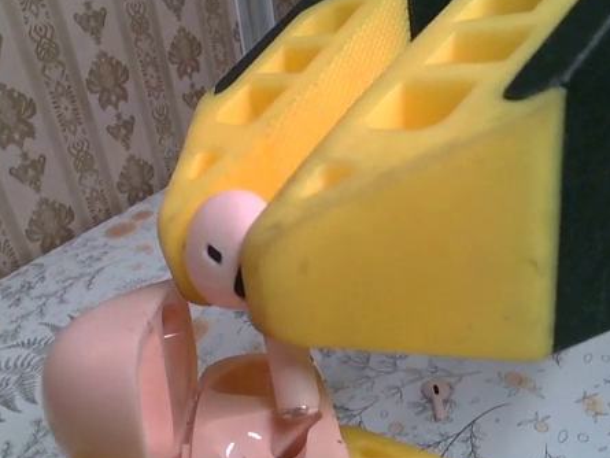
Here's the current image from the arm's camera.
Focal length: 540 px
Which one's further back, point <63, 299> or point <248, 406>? Probably point <63, 299>.
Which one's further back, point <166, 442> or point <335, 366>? Probably point <335, 366>.
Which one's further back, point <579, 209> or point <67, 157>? Probably point <67, 157>.
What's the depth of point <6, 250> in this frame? Roughly 58.3 cm from the viewpoint.
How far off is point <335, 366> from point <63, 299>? Roughly 29.4 cm.
